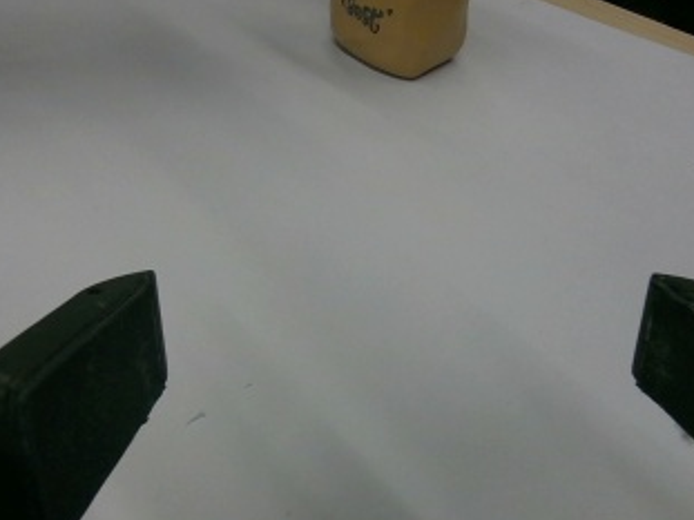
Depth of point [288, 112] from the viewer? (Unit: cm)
It's 26.3 cm away.
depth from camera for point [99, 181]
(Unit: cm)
Estimated at 22.3 cm.
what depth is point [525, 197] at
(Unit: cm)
Looks like 22.7 cm.
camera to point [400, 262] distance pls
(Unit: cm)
It's 19.9 cm away.
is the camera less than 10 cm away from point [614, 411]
No.
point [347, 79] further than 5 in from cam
Yes.
